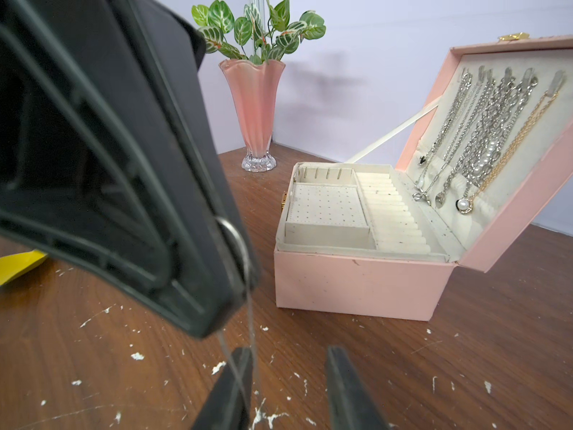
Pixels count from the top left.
The spot at pixel 497,236 has a depth from the camera of 0.215 m.
The estimated distance from the spot at pixel 312,249 to the spot at pixel 425,75 is 0.476 m.
Measured from the camera, the spot at pixel 63,404 is 0.204 m away.
The spot at pixel 296,61 is at a depth of 0.728 m.
Between the spot at pixel 143,409 and the spot at pixel 425,75, the one that lies farther from the camera is the spot at pixel 425,75.
The depth of the spot at pixel 365,268 is 0.248 m.
Along the camera's viewing axis, the spot at pixel 312,249 is 0.249 m out.
